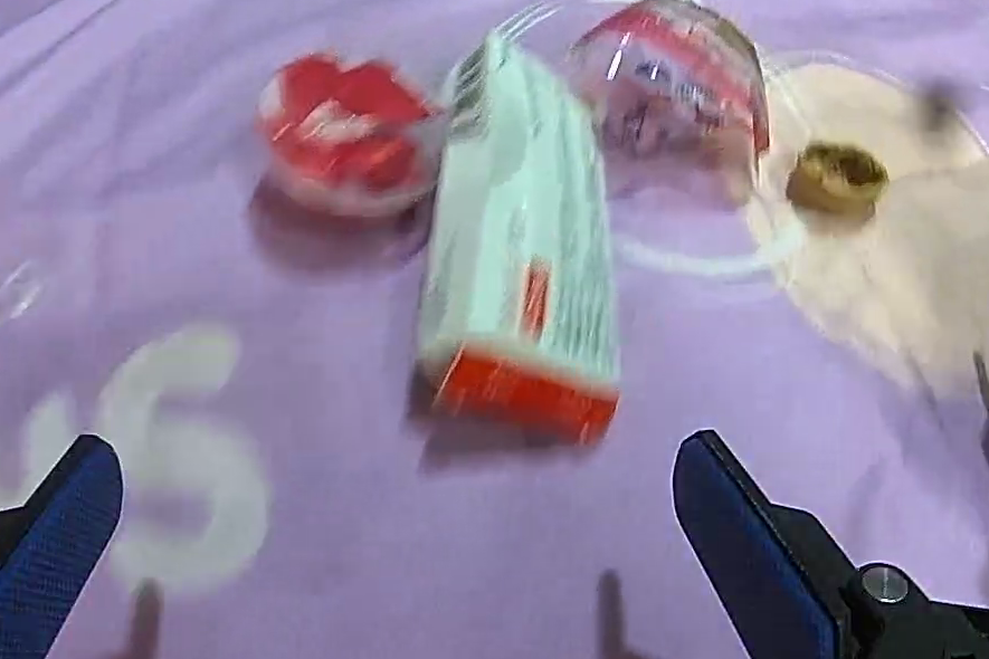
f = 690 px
which one is shorter in length in real life, the small brown cap at (831, 179) or the crumpled red wrapper?
Answer:
small brown cap
Against the crumpled red wrapper, is the small brown cap at (831, 179) positioned right or left in this shot?
Answer:
right
